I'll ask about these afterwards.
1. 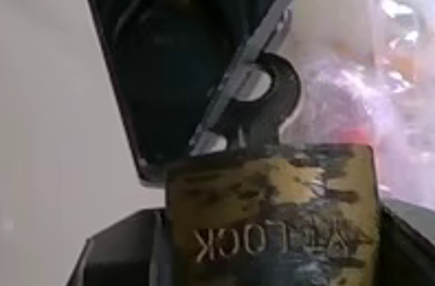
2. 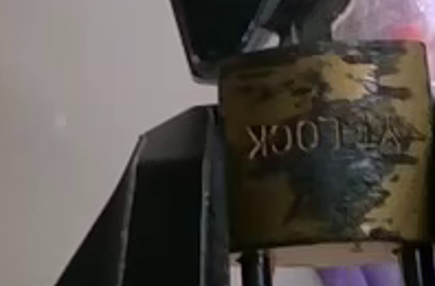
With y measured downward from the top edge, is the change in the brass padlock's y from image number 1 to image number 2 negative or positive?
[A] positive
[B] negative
B
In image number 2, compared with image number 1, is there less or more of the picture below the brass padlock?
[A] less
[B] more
B
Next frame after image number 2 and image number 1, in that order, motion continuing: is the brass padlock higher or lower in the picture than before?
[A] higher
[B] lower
B
